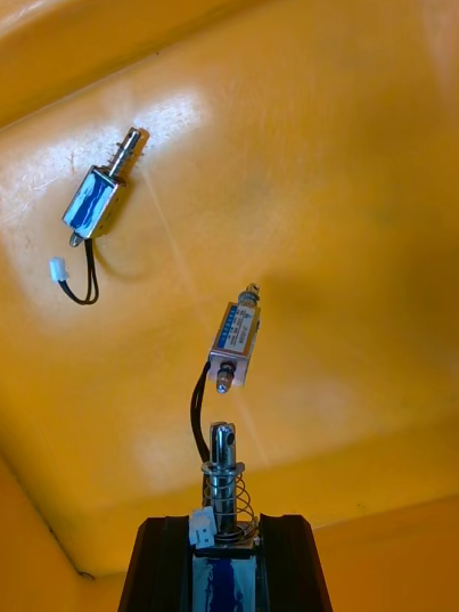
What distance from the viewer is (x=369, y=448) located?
0.248 meters

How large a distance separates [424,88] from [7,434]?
0.285 meters

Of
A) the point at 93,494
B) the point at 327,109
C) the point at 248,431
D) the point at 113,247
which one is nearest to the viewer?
the point at 327,109

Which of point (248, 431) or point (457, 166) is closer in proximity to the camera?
point (457, 166)

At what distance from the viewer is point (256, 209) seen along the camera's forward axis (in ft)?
0.694

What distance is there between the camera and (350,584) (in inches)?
9.14

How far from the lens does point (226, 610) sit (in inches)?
3.45

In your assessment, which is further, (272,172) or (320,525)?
(320,525)

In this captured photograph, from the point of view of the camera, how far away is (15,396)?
25.6 centimetres

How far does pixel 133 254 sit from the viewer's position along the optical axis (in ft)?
0.733

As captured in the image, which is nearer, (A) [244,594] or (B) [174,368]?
(A) [244,594]

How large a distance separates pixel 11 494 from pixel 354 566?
20.7 centimetres

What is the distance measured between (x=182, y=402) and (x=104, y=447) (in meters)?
0.059

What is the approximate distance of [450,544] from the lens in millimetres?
231

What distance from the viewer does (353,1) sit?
7.18 inches

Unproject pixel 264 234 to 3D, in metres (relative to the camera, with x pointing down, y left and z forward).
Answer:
(-0.034, -0.017, 0.215)

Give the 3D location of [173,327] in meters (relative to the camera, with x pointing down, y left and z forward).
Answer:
(0.011, 0.029, 0.234)

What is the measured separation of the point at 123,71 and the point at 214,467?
175 mm

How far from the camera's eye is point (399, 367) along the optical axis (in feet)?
0.757

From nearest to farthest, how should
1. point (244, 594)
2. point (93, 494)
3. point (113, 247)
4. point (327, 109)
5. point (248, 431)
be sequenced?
1. point (244, 594)
2. point (327, 109)
3. point (113, 247)
4. point (248, 431)
5. point (93, 494)

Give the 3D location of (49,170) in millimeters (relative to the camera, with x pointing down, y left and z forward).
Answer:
(-64, 86, 213)

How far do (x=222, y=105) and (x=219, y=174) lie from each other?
0.029 meters

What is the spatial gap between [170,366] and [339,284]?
0.099 m
